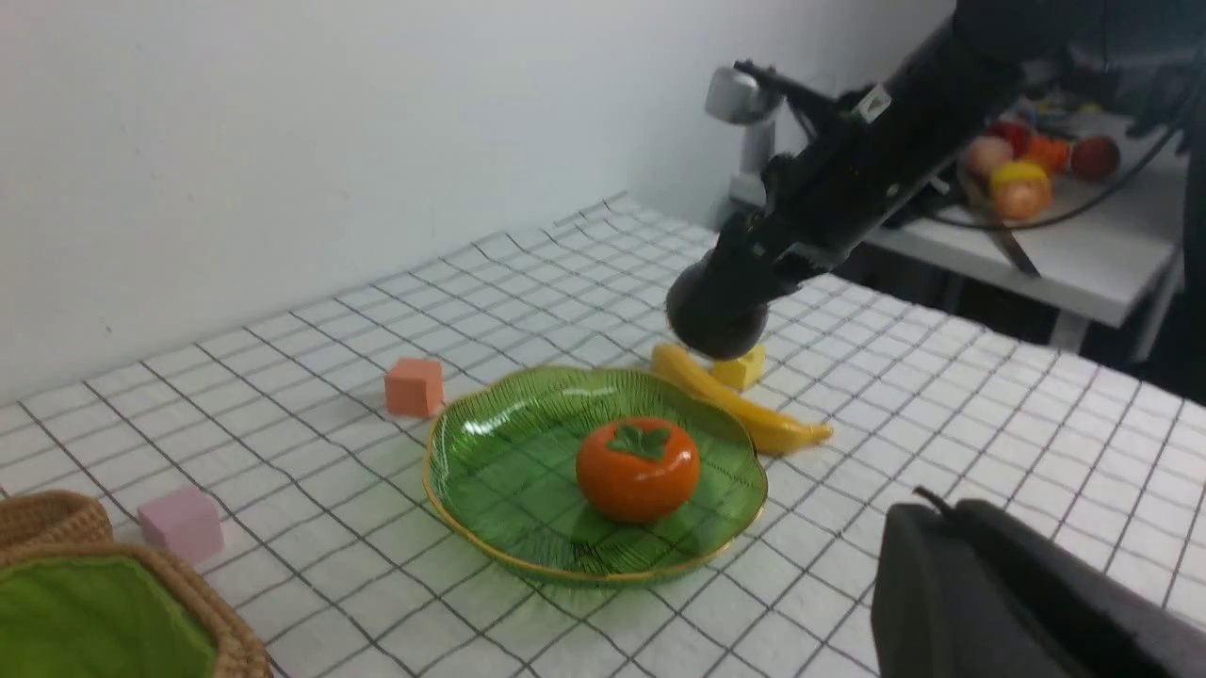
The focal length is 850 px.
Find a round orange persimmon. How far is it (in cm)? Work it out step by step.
Location: (638, 453)
Opposite edges: (576, 470), (699, 470)
Size in the image = 699 − 576 = 123 px
Physical size ≈ 8.7 cm
Distance = focal length × physical size / size in the image = 850 × 8.7 / 123 = 60.1 cm
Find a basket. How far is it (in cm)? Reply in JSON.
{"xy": [228, 634], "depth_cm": 35.4}
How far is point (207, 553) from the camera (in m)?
0.565
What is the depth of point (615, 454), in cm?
58.5
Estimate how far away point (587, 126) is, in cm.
117.0
